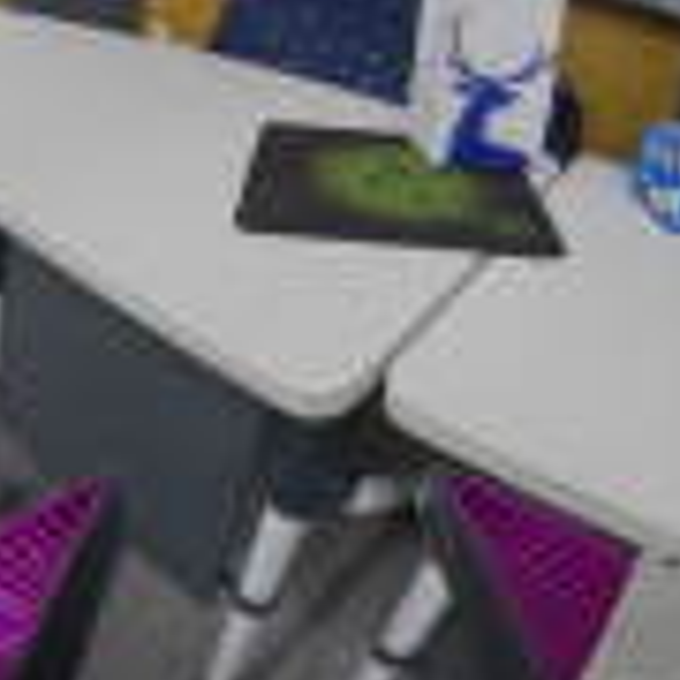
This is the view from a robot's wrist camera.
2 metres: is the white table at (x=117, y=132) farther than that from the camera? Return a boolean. false
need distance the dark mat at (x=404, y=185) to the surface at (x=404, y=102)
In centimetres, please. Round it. 64 centimetres
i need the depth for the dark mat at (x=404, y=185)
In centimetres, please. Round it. 64 centimetres
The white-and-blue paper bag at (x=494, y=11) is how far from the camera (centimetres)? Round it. 58 centimetres
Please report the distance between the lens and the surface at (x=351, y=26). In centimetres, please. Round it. 125 centimetres
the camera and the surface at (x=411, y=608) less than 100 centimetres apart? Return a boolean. true
